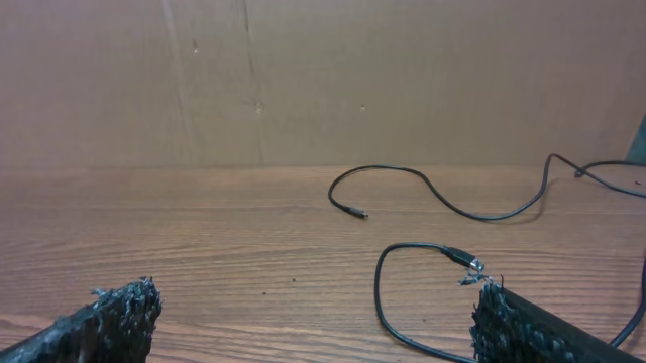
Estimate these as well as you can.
**Question:** What's the camera depth reading for point x=318, y=315?
A. 19 centimeters
B. 51 centimeters
C. 32 centimeters
**Answer:** C

**Question:** What's the camera depth reading for point x=616, y=179?
A. 28 centimeters
B. 196 centimeters
C. 102 centimeters
D. 53 centimeters
**Answer:** D

**Question:** What's the camera depth reading for point x=30, y=18?
A. 58 centimeters
B. 89 centimeters
C. 137 centimeters
**Answer:** A

**Question:** What's the camera depth reading for point x=288, y=127?
A. 112 centimeters
B. 62 centimeters
**Answer:** B

**Question:** What's the camera depth reading for point x=612, y=19?
A. 201 centimeters
B. 403 centimeters
C. 100 centimeters
D. 50 centimeters
**Answer:** D

**Question:** What's the camera depth reading for point x=409, y=260?
A. 15 centimeters
B. 24 centimeters
C. 38 centimeters
D. 9 centimeters
**Answer:** C

**Question:** How far from the camera would you say point x=379, y=246 is?
A. 10 centimeters
B. 21 centimeters
C. 41 centimeters
D. 80 centimeters
**Answer:** C

